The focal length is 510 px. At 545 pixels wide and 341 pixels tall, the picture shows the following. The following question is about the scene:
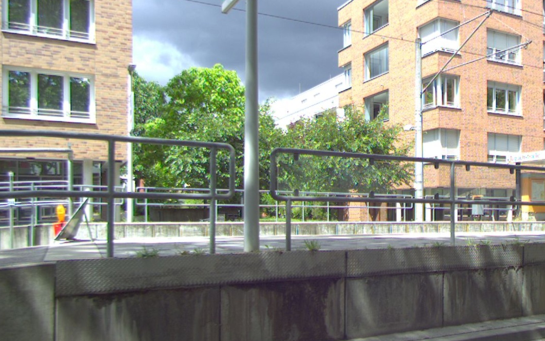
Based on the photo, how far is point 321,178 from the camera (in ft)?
70.0

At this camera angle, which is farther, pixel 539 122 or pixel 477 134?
pixel 539 122

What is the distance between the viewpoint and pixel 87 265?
3968 millimetres

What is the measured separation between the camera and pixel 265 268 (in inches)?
176

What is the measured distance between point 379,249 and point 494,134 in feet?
82.1

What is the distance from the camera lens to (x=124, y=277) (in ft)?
13.3

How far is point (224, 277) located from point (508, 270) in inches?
132

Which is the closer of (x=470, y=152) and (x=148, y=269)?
(x=148, y=269)

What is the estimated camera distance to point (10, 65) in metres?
19.1

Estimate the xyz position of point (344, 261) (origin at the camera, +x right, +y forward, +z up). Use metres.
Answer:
(0.69, 4.72, -0.83)

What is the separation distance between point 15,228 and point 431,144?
19775 millimetres

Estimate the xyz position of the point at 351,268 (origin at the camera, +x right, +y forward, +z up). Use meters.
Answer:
(0.76, 4.75, -0.90)

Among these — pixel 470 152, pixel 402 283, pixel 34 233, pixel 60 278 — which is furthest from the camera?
pixel 470 152

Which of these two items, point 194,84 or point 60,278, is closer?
point 60,278

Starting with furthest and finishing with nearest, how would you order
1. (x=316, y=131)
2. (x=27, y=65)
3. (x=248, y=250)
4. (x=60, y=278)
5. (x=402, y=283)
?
(x=316, y=131) > (x=27, y=65) > (x=402, y=283) > (x=248, y=250) > (x=60, y=278)

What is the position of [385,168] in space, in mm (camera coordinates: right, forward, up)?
(5175, 22674, 119)

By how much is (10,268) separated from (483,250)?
444cm

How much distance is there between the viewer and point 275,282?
447 centimetres

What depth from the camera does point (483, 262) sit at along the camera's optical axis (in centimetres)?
529

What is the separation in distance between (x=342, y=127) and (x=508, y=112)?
1174 cm

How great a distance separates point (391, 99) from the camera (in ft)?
95.3

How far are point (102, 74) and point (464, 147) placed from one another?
56.7 feet

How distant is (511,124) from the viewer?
27118 mm
